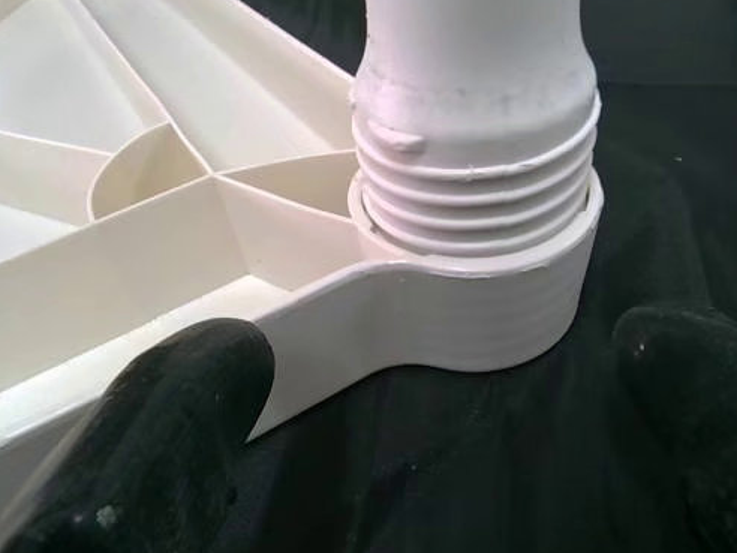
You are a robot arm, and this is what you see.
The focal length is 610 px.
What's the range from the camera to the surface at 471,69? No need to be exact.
about 4 in
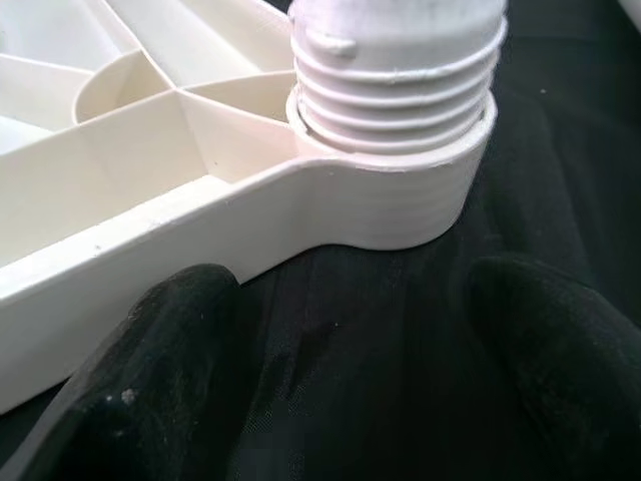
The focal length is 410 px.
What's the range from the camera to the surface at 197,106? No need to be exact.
about 5 in
